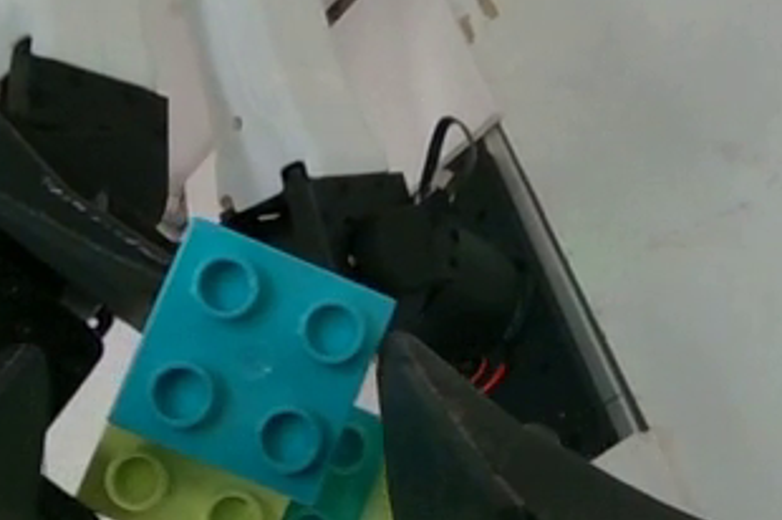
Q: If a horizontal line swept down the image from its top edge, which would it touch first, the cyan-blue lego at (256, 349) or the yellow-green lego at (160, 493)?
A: the cyan-blue lego
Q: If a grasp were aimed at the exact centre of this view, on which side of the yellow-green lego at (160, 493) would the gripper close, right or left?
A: right
